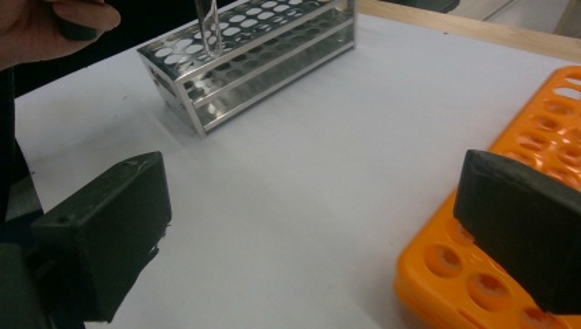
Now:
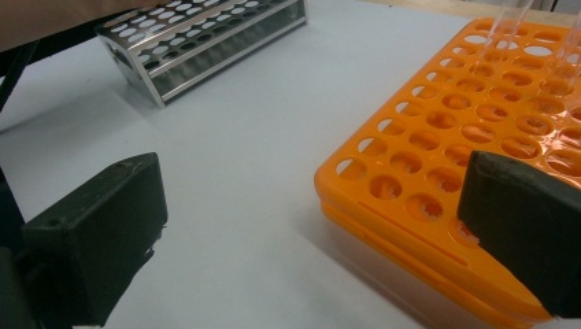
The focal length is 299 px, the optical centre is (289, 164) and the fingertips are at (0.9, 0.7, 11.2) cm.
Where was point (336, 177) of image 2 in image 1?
[426, 270]
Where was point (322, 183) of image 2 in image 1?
[409, 275]
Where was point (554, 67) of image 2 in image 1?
out of view
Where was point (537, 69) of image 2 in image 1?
out of view
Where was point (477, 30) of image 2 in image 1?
[570, 81]
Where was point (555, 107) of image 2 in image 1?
out of view
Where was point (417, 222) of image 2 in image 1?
out of view
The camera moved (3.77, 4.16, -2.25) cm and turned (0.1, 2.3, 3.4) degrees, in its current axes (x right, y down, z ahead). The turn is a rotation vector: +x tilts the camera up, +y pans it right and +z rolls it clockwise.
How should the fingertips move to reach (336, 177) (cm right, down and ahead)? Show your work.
Same point in image 1: (426, 270)
Lens distortion: small
Corrected for the turn = (426, 270) rotated by (-0.1, -2.3, -3.4) degrees = (418, 261)
Disparity in y = 261 - 177 = 84 px
Pixels from centre = 261 - 164 = 97 px
Depth = (focal length * move down - pixels from centre * move ahead) / disparity = (299 * 4.16 - 97 * (-2.25)) / 84 = (1243.84 - (-218.25)) / 84 = 1462.09 / 84 = 17.4 cm
Right of the camera = (x - centre x) * depth / focal length = (336 - 289) * 17.4 / 299 = 2.7 cm
Down from the camera = (y - centre y) * depth / focal length = (177 - 164) * 17.4 / 299 = 0.8 cm
From the fingertips = (right, down, depth) - fingertips = (2.7, 0.8, 17.4) - (0.9, 0.7, 11.2) = (1.8, 0.1, 6.2) cm
Would closing now pinch that exact spot? no
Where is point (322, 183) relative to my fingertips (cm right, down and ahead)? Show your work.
Same point in image 1: (409, 275)
Lens distortion: small
Corrected for the turn = (409, 275) rotated by (-0.1, -2.3, -3.4) degrees = (402, 267)
Disparity in y = 267 - 183 = 84 px
Pixels from centre = 267 - 164 = 103 px
Depth = (focal length * move down - pixels from centre * move ahead) / disparity = (299 * 4.16 - 103 * (-2.25)) / 84 = (1243.84 - (-231.75)) / 84 = 1475.59 / 84 = 17.6 cm
Right of the camera = (x - centre x) * depth / focal length = (322 - 289) * 17.6 / 299 = 1.9 cm
Down from the camera = (y - centre y) * depth / focal length = (183 - 164) * 17.6 / 299 = 1.1 cm
From the fingertips = (right, down, depth) - fingertips = (1.9, 1.1, 17.6) - (0.9, 0.7, 11.2) = (1.0, 0.4, 6.4) cm
Would closing now pinch that exact spot? no
